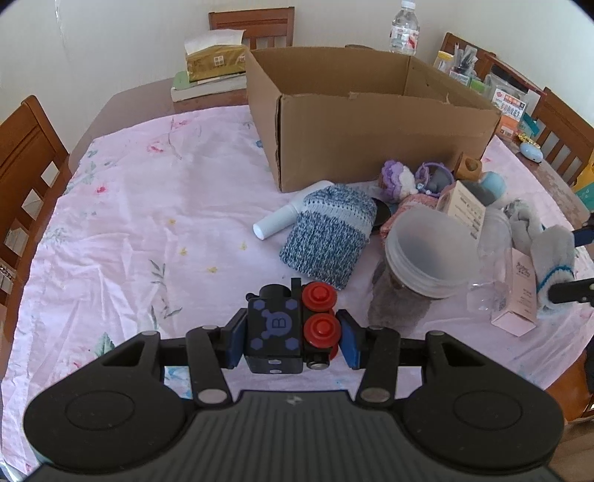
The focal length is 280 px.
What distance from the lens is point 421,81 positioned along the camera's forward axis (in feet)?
1.213

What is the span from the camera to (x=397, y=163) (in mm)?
266

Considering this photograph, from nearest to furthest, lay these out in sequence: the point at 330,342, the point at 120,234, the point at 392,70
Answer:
the point at 330,342 < the point at 120,234 < the point at 392,70

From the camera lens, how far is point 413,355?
0.089m

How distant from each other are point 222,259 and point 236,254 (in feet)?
0.041

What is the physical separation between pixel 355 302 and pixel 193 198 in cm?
19.0

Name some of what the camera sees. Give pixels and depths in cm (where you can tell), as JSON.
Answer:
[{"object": "blue knit sock", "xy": [327, 237], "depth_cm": 19.9}, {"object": "white tube", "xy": [290, 214]}, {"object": "open cardboard box", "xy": [356, 122], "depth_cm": 22.7}, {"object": "black toy train", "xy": [290, 330], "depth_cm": 12.4}]

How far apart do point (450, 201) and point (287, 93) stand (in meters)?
0.317

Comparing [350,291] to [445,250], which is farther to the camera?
[350,291]

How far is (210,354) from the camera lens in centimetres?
8.1

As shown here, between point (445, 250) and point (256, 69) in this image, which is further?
point (256, 69)

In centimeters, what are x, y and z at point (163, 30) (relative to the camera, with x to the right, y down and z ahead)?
(-59.7, -100.8, 86.2)

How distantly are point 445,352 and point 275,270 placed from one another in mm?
160

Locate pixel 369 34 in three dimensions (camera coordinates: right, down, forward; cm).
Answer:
(39.6, -113.0, 108.6)

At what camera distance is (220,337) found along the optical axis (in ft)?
0.333

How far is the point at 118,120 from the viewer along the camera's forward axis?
1.364 feet

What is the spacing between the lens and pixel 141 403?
0.169ft

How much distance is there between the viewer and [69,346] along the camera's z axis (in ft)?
0.548
